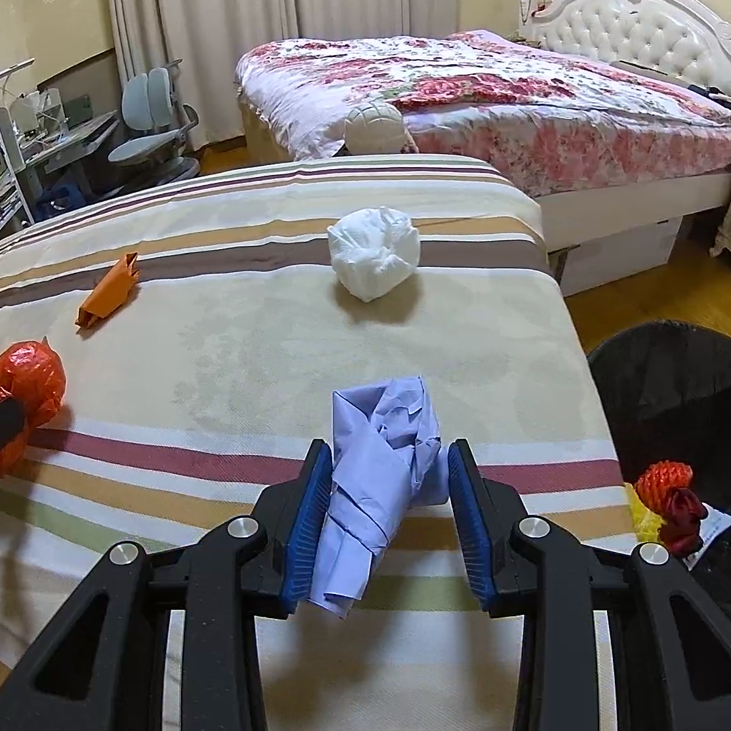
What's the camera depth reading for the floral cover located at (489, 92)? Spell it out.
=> sixty-three centimetres
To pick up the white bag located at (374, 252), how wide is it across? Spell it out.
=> five centimetres
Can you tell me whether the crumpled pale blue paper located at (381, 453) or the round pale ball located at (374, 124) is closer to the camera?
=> the crumpled pale blue paper
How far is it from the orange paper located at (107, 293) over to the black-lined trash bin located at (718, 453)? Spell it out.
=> fifty-two centimetres
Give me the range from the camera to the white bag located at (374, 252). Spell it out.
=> nineteen centimetres
